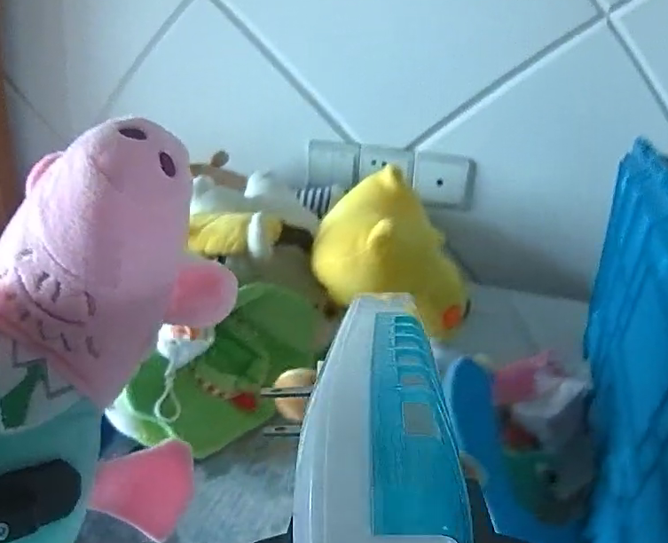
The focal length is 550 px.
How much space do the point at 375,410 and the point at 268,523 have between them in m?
0.419

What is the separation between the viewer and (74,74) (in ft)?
2.934

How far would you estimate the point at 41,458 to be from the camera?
5.39 inches

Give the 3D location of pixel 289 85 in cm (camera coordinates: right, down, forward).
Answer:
(-7.3, -29.1, 82.0)

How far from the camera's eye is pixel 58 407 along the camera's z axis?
0.145m

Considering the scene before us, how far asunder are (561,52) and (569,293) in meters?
0.393

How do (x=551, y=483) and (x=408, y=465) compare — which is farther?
(x=551, y=483)

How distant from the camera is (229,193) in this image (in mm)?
611

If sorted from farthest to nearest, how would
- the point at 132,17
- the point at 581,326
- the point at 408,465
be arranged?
the point at 132,17
the point at 581,326
the point at 408,465

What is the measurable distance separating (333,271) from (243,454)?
0.204 metres

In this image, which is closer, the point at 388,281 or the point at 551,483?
the point at 551,483

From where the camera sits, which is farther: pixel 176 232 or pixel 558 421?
pixel 558 421

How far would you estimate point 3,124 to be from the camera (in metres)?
0.897

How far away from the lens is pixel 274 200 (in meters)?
0.648

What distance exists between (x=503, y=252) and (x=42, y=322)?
79.4cm

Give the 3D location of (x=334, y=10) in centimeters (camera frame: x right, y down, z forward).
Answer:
(-0.7, -38.8, 74.7)

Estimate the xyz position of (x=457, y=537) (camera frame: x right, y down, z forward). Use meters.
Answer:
(0.017, 0.038, 0.071)

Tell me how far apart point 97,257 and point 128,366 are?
4.2cm

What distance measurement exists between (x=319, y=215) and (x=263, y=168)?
222mm

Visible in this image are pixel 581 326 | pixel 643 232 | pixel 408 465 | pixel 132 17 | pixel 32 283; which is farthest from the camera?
pixel 132 17

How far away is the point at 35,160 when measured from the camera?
100.2cm

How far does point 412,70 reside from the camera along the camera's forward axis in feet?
2.500

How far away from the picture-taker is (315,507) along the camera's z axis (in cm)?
7.4
